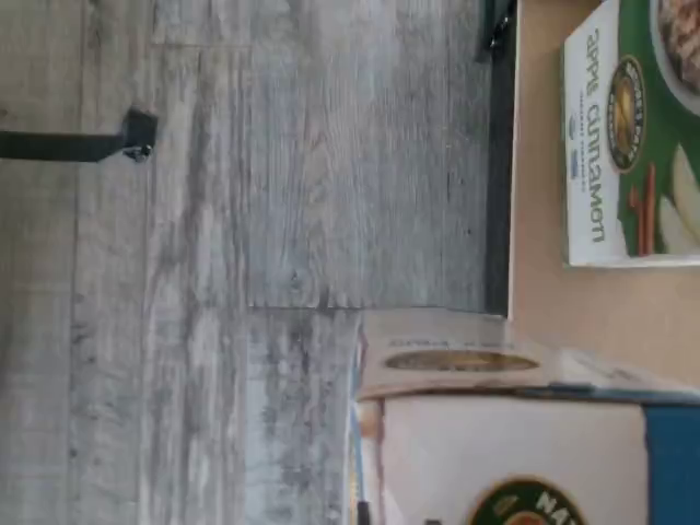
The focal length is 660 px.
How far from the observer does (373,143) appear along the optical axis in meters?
0.454

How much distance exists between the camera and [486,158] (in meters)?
0.455

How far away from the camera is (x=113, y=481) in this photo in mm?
441

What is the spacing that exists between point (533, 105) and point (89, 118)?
29.4 centimetres

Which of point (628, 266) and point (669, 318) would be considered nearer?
point (628, 266)

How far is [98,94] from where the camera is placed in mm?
454

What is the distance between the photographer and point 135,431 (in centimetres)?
44.3

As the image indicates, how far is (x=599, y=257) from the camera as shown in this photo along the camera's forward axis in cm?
32.4

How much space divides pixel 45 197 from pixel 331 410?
0.242 metres

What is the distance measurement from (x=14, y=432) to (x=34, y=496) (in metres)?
0.044

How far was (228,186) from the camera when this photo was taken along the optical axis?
0.450 meters

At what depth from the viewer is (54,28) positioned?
456mm

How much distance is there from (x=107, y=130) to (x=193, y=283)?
120 mm

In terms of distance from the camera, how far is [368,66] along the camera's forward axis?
0.456 m

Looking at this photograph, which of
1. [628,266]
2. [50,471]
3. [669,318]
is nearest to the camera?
[628,266]

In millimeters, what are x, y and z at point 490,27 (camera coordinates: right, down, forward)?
(83, -157, 422)

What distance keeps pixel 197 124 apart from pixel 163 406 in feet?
0.631

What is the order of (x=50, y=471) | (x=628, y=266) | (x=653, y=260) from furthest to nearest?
(x=50, y=471)
(x=628, y=266)
(x=653, y=260)

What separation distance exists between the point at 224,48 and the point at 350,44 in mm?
86

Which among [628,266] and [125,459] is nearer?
[628,266]

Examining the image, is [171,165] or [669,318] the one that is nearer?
[669,318]

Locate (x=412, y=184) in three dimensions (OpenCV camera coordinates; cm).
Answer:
(3.7, -6.2, 45.3)

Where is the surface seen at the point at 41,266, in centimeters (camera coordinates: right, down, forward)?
(-21.5, -0.6, 44.8)
